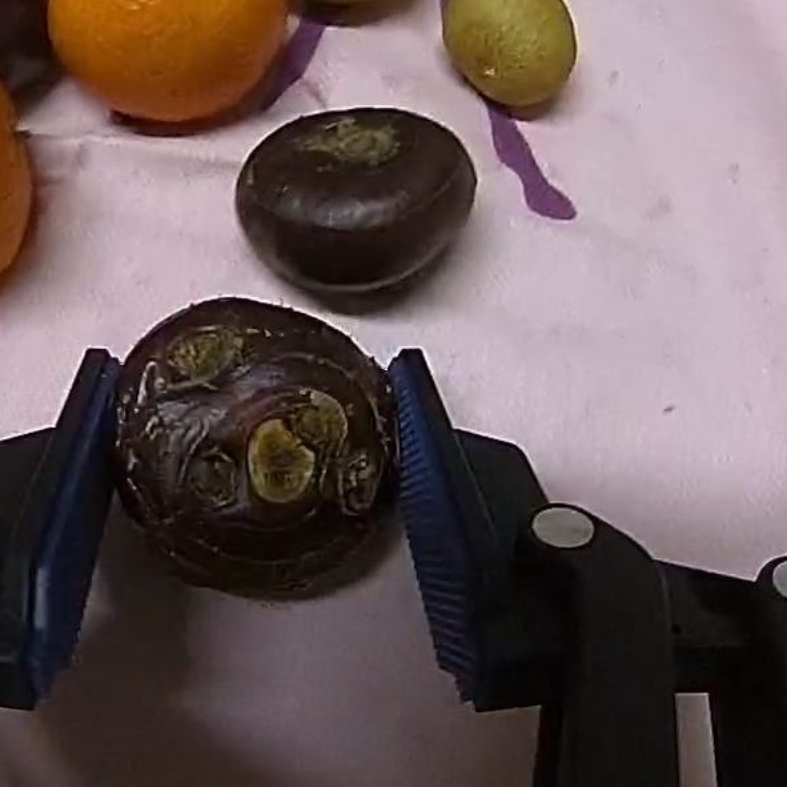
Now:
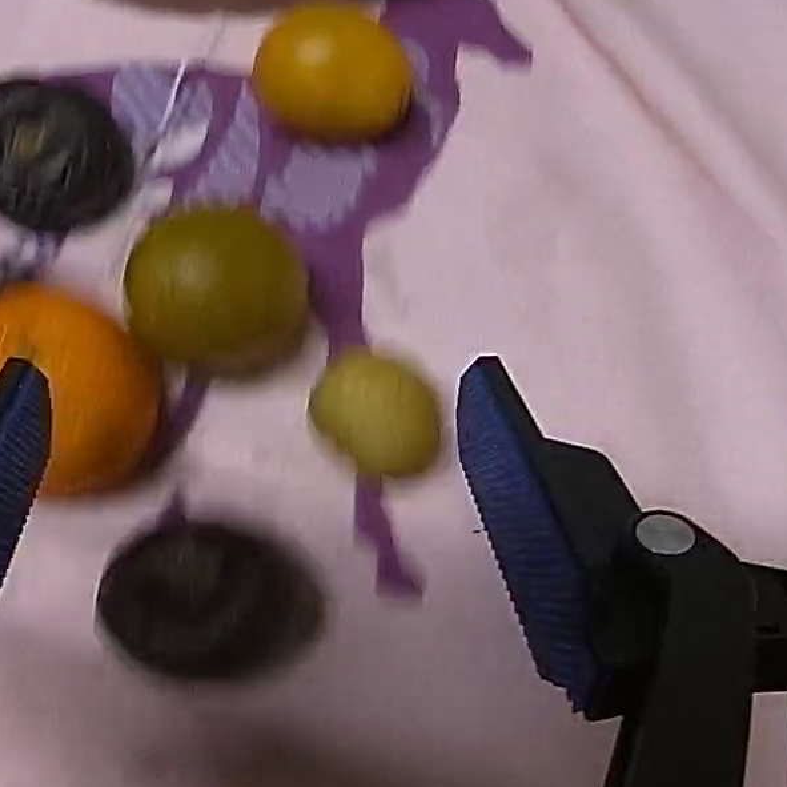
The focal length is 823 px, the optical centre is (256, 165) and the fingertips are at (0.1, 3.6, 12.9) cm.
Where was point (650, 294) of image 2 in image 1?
out of view
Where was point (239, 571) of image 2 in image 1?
[416, 135]
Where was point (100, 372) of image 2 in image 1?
out of view
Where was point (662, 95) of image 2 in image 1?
out of view
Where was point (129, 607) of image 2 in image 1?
[284, 184]
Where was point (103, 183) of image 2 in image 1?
out of view
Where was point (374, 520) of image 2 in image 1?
[513, 142]
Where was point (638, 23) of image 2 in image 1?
out of view
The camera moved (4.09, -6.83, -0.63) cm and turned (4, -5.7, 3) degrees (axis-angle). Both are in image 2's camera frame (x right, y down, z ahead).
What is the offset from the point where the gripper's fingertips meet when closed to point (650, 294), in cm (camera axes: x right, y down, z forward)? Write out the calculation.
Same point in image 1: out of view, so can't triangulate
Estimated depth ≈ 17.0 cm
Right of the camera ≈ 9.0 cm
Down from the camera ≈ 2.9 cm
From the fingertips = (right, down, depth) − fingertips = (9.0, 2.9, 17.0) − (0.1, 3.6, 12.9) = (8.9, -0.7, 4.1) cm
Between the fingers? no
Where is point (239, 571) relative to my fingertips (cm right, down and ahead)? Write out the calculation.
Same point in image 1: (416, 135)
Lens distortion: too large to triangulate
Estimated depth ≈ 13.2 cm
Right of the camera ≈ -0.3 cm
Down from the camera ≈ 7.1 cm
From the fingertips = (right, down, depth) − fingertips = (-0.3, 7.1, 13.2) − (0.1, 3.6, 12.9) = (-0.4, 3.5, 0.3) cm
Between the fingers? no
